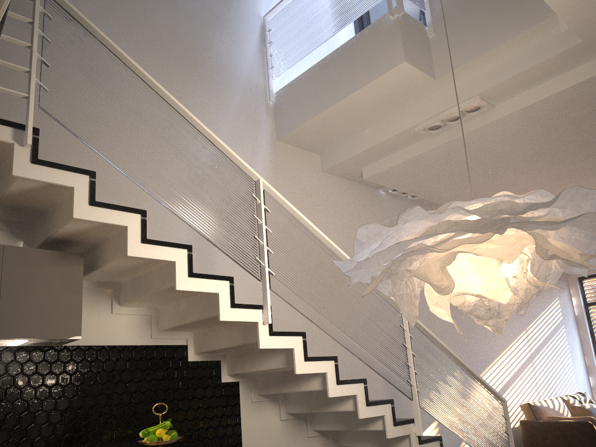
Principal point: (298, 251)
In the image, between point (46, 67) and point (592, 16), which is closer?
point (46, 67)

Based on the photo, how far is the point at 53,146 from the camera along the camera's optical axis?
360 cm

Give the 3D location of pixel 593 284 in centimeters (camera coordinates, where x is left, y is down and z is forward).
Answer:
(-542, 60, 946)

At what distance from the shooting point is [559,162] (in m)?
5.46

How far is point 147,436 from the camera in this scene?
327cm

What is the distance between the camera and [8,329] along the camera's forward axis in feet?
9.24

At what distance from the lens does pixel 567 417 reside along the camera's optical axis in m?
6.39

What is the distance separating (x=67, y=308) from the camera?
3052mm

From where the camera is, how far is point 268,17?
546 centimetres

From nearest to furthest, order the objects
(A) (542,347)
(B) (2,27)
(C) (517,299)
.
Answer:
(C) (517,299), (B) (2,27), (A) (542,347)

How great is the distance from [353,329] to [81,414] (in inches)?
76.0

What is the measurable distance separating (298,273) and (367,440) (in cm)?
181

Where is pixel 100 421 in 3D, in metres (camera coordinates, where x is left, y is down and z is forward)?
(1.28, 1.10, 3.36)

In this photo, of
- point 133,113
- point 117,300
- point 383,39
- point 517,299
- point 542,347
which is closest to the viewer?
point 517,299

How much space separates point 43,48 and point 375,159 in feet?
11.1

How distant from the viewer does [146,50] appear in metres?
4.35

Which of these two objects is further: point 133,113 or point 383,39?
point 383,39

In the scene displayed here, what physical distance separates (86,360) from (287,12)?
12.5 ft

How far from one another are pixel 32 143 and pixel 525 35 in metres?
3.47

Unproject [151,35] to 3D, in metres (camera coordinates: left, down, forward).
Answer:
(1.26, -1.85, 4.42)

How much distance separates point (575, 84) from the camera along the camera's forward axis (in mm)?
3973

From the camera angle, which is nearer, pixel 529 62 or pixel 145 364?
pixel 145 364

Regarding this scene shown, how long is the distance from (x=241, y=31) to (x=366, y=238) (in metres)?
4.04
